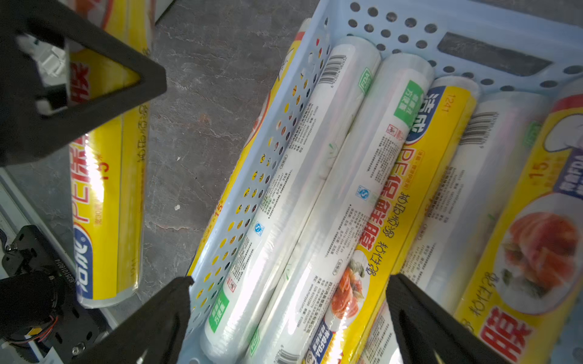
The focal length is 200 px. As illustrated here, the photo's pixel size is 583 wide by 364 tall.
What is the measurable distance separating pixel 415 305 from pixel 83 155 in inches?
6.92

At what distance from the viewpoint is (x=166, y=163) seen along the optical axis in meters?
0.269

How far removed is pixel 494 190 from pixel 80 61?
0.274 meters

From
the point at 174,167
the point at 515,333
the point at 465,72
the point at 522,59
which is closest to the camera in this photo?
the point at 515,333

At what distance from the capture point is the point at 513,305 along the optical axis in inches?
4.63

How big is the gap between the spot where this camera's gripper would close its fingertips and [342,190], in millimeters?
101

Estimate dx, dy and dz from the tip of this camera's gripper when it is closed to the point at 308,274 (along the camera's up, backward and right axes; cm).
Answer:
(-2.7, -7.8, 1.8)

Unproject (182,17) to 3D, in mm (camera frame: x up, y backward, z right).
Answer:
(211, -289, -148)

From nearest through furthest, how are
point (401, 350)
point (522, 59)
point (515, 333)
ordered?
1. point (401, 350)
2. point (515, 333)
3. point (522, 59)

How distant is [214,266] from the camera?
0.171 m

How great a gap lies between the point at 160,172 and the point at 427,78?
312 millimetres

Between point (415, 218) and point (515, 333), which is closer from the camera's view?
point (515, 333)

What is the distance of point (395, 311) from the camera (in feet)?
0.286

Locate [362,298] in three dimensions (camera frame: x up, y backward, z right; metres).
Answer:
(-0.093, -0.169, 0.063)

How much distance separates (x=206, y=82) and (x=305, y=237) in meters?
0.225

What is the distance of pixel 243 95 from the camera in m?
0.257

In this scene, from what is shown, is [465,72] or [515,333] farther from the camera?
[465,72]

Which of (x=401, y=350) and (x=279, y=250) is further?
(x=279, y=250)

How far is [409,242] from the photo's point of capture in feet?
0.549

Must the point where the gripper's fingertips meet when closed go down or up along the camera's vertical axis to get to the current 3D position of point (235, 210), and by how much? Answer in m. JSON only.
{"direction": "up", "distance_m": 0.026}

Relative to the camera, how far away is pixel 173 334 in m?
0.086

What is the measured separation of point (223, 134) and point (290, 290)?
0.600 feet

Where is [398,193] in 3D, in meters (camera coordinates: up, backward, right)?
(-0.014, -0.173, 0.095)

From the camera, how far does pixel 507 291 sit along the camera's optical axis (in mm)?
121

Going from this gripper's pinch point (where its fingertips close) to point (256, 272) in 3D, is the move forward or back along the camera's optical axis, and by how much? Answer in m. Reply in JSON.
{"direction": "forward", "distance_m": 0.087}

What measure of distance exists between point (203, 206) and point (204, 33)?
21.8 centimetres

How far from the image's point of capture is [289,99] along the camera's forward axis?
168 millimetres
